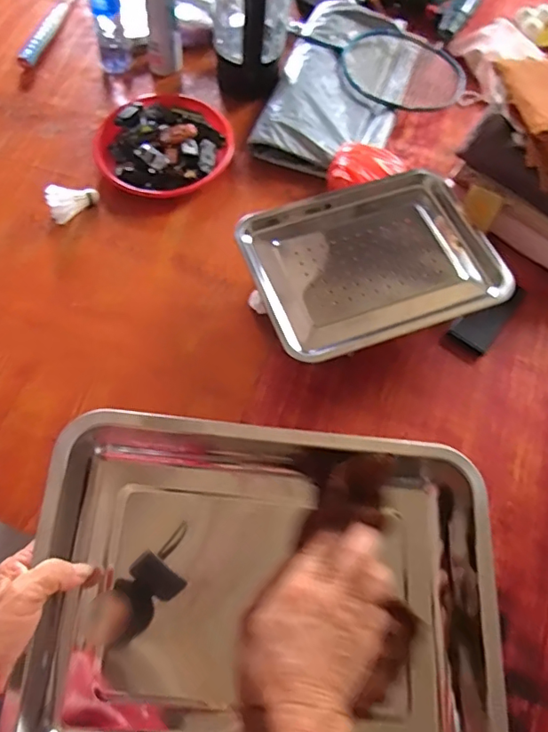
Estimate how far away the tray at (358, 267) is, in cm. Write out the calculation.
Edge pixels: (265, 308), (486, 236)
Actual span ≈ 34.7 cm
Span in the image = √((486 − 265)² + (308 − 236)²) = 232 px
Focal length ≈ 530 px
Depth = focal length × actual span ÷ span in the image = 530 × 34.7 ÷ 232 = 79.3 cm
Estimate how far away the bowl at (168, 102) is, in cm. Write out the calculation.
Edge pixels: (93, 146), (235, 146)
Actual span ≈ 26.2 cm
Span in the image = 235 − 93 = 142 px
Depth = focal length × actual span ÷ span in the image = 530 × 26.2 ÷ 142 = 97.8 cm
